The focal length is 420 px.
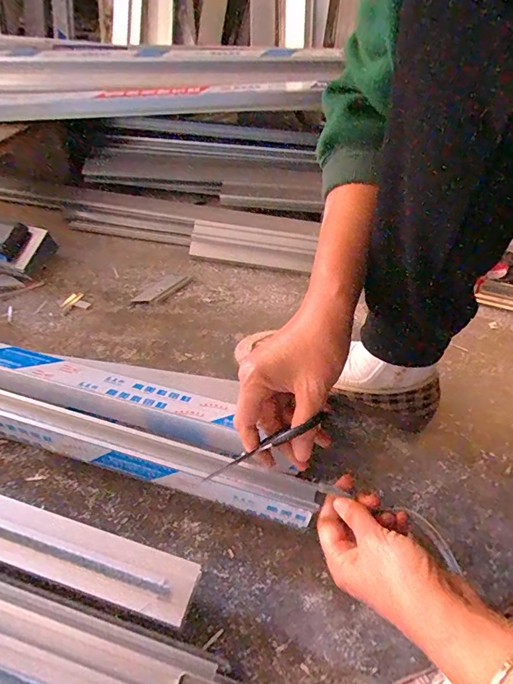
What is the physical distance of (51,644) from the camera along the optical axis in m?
0.32

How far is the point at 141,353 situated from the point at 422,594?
42.2 cm

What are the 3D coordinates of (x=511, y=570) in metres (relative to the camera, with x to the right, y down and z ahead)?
(0.251, 0.226, 0.413)

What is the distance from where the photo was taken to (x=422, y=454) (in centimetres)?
49.3

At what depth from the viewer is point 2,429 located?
1.349ft

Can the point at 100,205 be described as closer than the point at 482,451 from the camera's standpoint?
No

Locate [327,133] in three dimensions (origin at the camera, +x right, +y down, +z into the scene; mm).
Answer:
(63, -183, 367)

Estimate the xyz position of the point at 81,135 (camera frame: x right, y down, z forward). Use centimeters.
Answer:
(-34.9, -41.2, 83.6)

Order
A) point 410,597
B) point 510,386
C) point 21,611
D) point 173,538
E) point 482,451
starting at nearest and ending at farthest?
point 410,597 → point 21,611 → point 173,538 → point 482,451 → point 510,386

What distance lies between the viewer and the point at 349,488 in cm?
37.3

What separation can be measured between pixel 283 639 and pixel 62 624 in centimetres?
18.2

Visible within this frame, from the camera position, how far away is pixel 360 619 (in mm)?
374

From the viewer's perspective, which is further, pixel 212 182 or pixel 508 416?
pixel 212 182

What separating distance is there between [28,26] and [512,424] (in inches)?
59.33

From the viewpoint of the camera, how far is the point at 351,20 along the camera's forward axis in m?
1.34

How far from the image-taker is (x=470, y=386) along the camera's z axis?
0.57m

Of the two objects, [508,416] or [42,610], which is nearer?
[42,610]

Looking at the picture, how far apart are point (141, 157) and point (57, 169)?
165mm

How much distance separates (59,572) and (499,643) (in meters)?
0.30

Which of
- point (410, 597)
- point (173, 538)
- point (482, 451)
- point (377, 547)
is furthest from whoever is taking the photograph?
point (482, 451)

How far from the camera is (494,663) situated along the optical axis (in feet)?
0.73

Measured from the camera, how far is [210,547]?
1.335 feet

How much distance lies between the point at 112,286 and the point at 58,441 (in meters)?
0.31
